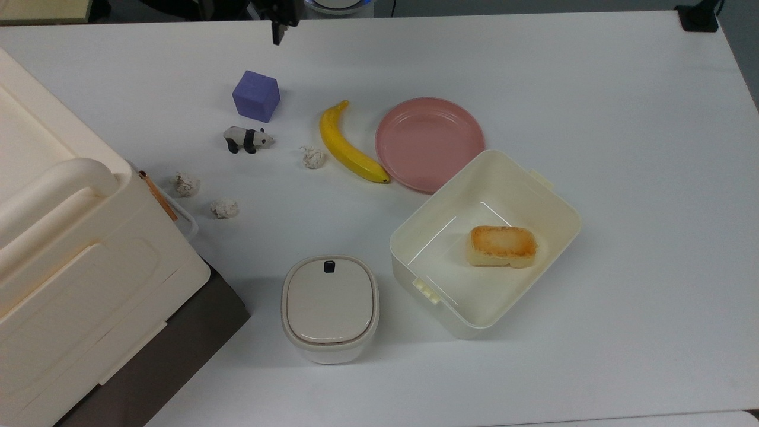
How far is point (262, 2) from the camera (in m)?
0.59
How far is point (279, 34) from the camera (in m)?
0.64
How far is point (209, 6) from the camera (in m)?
0.65
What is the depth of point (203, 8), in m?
0.63
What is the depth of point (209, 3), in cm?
64.5
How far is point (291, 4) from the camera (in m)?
0.58
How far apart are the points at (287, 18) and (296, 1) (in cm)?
2.2
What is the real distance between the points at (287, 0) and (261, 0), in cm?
3.3
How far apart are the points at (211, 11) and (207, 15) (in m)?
0.01
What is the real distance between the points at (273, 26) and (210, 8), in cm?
9.3
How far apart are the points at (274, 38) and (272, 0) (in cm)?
5.0
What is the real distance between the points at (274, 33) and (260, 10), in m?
0.04
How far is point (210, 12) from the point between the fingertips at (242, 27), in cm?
4.3
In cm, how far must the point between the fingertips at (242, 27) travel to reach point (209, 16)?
4.3
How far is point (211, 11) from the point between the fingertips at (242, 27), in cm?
4.3
